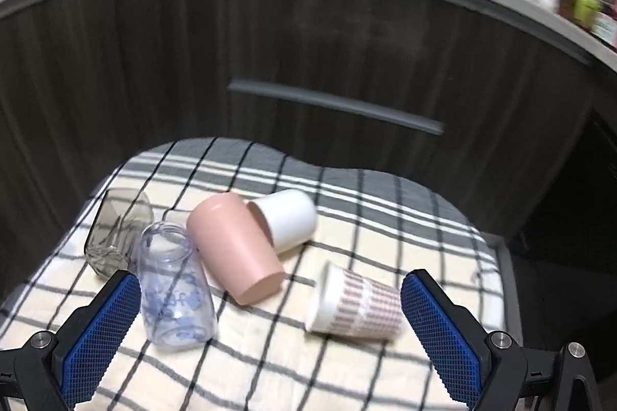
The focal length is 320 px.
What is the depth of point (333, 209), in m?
0.426
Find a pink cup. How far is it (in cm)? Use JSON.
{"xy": [233, 246], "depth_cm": 30.3}
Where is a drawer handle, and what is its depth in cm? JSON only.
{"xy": [335, 104], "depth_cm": 78.4}
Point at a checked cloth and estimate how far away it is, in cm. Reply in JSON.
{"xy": [266, 394], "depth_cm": 24.7}
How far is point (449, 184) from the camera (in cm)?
82.3
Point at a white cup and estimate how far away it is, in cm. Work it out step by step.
Position in the image: (286, 218)
Opposite edges: (274, 192), (303, 242)
Apparent span = sqrt((303 - 274)^2 + (242 - 192)^2) = 58 px
Actual span ≈ 6.5 cm
Depth = focal length * actual span / apparent span = 320 * 6.5 / 58 = 35.9 cm
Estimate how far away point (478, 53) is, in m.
0.571
